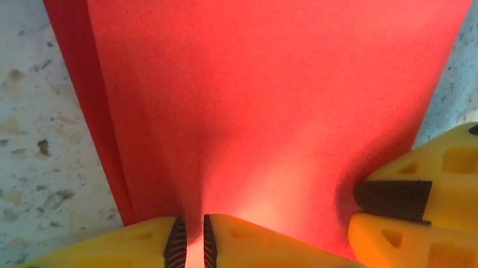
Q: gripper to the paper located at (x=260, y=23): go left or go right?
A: right
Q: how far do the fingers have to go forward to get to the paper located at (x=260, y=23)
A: 15 mm
